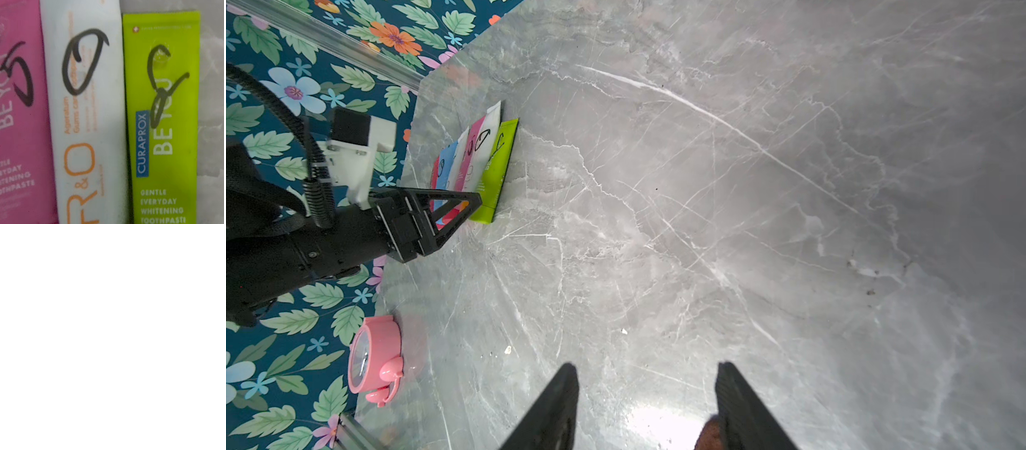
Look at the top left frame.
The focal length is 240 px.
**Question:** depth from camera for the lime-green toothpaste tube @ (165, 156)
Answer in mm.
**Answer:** about 107 millimeters

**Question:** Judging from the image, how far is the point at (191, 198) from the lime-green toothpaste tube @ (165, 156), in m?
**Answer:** about 0.022 meters

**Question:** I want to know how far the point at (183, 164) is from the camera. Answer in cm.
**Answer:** about 10.4 centimeters

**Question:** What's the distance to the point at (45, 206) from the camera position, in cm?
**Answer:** about 11.9 centimeters

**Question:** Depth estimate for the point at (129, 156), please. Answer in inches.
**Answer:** about 4.8 inches

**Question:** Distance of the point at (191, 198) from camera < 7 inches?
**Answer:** yes

